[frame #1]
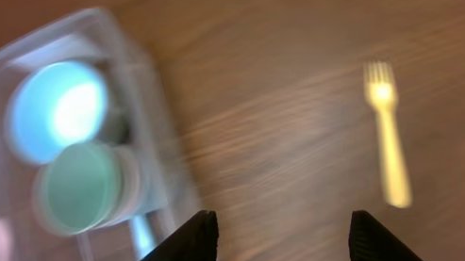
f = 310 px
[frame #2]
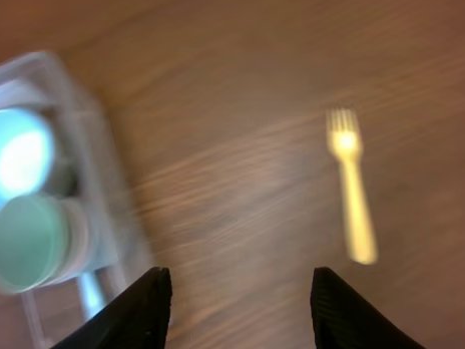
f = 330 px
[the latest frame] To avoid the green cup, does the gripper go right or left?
right
